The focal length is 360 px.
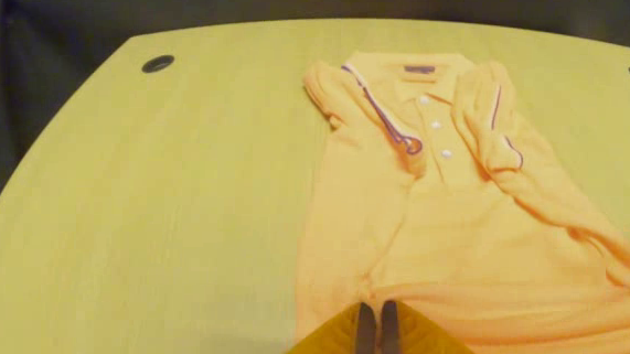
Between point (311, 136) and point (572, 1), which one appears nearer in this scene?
point (311, 136)

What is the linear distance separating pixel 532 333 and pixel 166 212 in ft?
1.054

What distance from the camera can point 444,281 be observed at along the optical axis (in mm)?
235

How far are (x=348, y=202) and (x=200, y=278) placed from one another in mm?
145

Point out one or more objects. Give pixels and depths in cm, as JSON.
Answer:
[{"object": "collar", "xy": [420, 75], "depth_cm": 43.7}, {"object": "orange polo shirt", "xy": [442, 229], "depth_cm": 27.3}, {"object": "pale wooden table", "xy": [145, 218], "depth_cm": 31.2}]

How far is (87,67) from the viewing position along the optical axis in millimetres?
723

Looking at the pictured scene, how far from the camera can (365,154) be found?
0.338m

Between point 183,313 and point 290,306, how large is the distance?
8.6 cm

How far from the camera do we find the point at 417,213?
0.952 ft

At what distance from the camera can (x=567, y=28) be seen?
0.536 metres

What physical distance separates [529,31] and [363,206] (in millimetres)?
584

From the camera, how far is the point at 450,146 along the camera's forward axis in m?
0.343

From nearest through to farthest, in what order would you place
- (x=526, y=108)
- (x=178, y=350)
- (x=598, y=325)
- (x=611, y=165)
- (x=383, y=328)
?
(x=383, y=328), (x=598, y=325), (x=178, y=350), (x=611, y=165), (x=526, y=108)

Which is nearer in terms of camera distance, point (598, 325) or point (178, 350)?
point (598, 325)

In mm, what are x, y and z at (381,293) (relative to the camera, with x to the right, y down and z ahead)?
(43, 93, 231)

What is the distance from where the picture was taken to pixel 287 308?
244 millimetres

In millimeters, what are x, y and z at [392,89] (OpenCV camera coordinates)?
(92, -120, 409)

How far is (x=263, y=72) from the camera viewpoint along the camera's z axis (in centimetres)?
48.9
